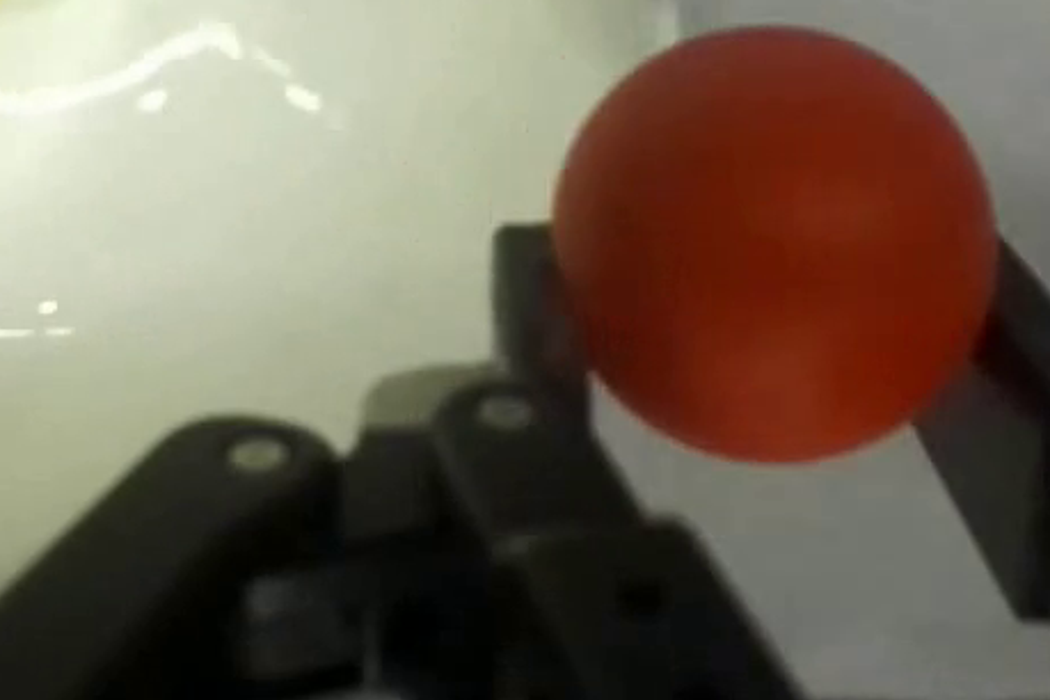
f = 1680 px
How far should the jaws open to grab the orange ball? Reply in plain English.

The orange ball has a width of 4 cm.

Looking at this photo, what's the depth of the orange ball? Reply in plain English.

Along the camera's viewing axis, the orange ball is 14 cm out.

